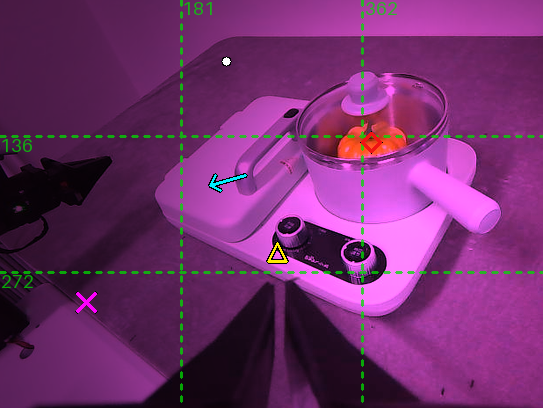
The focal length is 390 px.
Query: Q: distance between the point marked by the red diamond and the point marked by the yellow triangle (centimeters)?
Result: 16.3 centimeters
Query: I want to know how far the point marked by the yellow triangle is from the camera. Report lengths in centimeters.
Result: 43.7 centimeters
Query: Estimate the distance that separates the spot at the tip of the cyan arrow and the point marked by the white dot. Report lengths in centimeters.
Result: 59.4 centimeters
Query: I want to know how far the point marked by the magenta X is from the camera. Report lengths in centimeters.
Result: 55.3 centimeters
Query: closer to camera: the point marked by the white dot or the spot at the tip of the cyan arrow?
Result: the spot at the tip of the cyan arrow
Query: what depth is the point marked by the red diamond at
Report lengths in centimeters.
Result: 44.3 centimeters
